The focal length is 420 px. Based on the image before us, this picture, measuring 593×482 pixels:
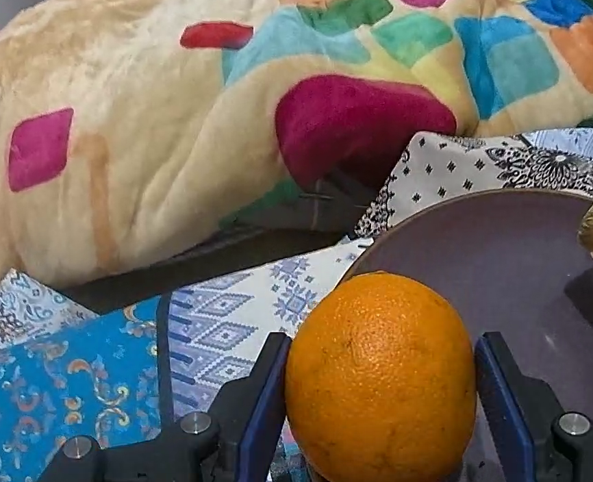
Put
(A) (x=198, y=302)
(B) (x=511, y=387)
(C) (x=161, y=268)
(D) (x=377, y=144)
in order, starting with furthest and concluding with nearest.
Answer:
(C) (x=161, y=268), (D) (x=377, y=144), (A) (x=198, y=302), (B) (x=511, y=387)

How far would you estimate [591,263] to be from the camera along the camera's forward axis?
158mm

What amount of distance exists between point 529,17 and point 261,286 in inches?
18.39

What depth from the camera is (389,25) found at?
419 mm

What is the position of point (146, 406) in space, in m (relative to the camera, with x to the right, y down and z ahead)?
(-0.070, 0.072, 0.170)

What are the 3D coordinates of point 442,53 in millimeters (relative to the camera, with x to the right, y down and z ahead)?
(136, -186, 365)

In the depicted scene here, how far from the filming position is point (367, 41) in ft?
1.322

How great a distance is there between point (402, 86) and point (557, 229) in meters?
0.203

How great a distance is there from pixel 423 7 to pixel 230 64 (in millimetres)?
242

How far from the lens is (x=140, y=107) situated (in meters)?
0.368

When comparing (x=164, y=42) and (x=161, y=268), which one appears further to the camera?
(x=164, y=42)

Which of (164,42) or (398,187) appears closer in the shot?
(398,187)

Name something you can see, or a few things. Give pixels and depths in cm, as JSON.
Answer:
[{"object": "round purple plate", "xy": [522, 232], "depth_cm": 17.2}, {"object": "heaped colourful blanket", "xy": [248, 67], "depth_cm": 33.8}]

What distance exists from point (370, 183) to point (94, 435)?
275mm

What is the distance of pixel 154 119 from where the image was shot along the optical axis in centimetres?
36.4

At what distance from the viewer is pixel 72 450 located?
0.222 ft

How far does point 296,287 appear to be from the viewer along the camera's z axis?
0.193m

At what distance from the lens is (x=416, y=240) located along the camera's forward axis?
0.576 ft
